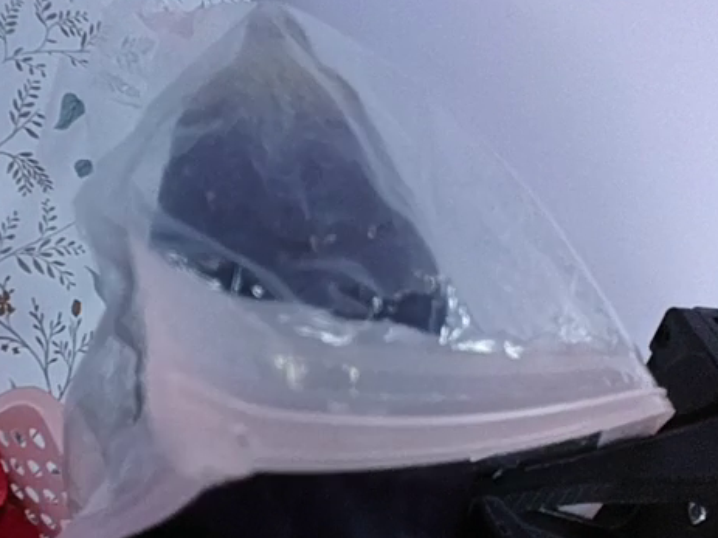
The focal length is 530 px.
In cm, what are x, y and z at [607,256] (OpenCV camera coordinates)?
(26.5, -1.2, 52.3)

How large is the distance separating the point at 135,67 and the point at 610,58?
1.413 ft

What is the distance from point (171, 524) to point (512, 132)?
1.675ft

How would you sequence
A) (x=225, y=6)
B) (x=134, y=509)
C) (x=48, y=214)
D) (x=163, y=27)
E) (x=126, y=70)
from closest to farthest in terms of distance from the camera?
1. (x=134, y=509)
2. (x=48, y=214)
3. (x=126, y=70)
4. (x=163, y=27)
5. (x=225, y=6)

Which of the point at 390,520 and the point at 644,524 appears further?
the point at 644,524

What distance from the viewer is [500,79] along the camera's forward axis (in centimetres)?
50.1

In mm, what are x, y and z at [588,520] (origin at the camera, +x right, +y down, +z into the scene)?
(68, 72, 132)

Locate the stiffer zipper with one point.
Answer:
(442, 413)

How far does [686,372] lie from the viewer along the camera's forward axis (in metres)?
0.130

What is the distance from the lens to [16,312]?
23.4 cm

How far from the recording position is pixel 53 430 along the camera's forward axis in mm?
164

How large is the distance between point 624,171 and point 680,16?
0.169m

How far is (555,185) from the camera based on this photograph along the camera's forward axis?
20.43 inches

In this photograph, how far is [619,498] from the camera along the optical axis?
11.0cm

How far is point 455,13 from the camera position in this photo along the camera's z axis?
0.492m

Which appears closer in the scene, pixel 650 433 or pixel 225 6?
pixel 650 433

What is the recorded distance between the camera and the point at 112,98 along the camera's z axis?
321 mm

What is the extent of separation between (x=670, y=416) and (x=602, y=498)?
0.093 feet
